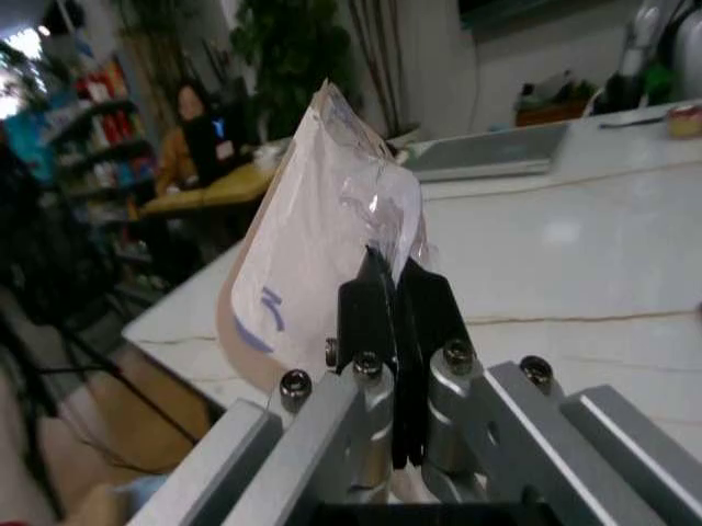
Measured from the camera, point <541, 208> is 513 millimetres away.
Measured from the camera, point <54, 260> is 2852 millimetres away.
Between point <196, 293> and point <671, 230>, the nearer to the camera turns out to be point <671, 230>.
